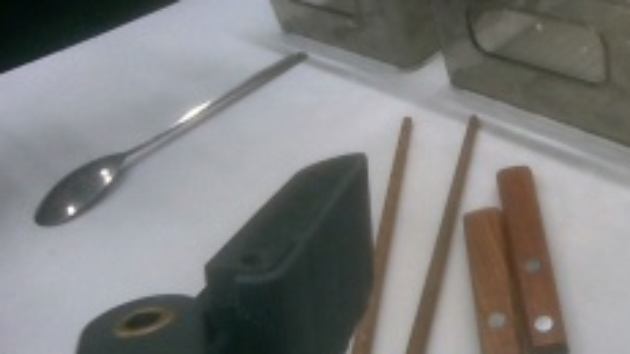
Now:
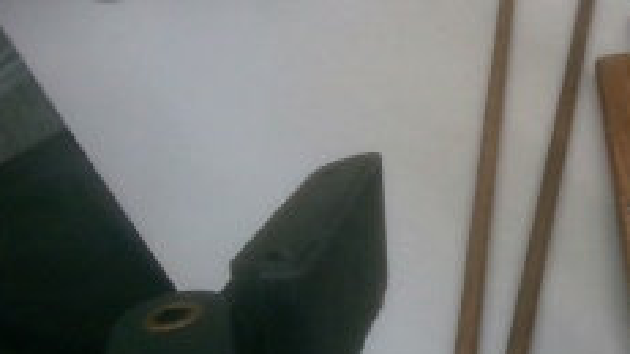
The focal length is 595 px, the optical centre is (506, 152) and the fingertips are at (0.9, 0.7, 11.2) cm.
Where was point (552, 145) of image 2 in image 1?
[426, 287]
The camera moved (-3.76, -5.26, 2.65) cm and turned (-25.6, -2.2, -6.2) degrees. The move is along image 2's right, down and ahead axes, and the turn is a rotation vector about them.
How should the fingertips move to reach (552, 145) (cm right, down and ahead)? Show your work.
Match in image 1: (426, 287)
Lens distortion: small
With the camera's turn undone = (426, 287) rotated by (25.6, 2.2, 6.2) degrees = (450, 9)
Parallax in y = 9 - 145 = -136 px
Pixels from centre = 9 - 152 = -143 px
Depth = (focal length * move down - pixels from centre * move ahead) / parallax = (595 * (-5.26) - (-143) * 2.65) / (-136) = (-3129.7 - (-378.95)) / (-136) = -2750.75 / (-136) = 20.2 cm
Right of the camera = (x - centre x) * depth / focal length = (552 - 506) * 20.2 / 595 = 1.6 cm
Down from the camera = (y - centre y) * depth / focal length = (145 - 152) * 20.2 / 595 = -0.2 cm
From the fingertips = (right, down, depth) - fingertips = (1.6, -0.2, 20.2) - (0.9, 0.7, 11.2) = (0.7, -0.9, 9.0) cm
Would closing now pinch that exact spot? no
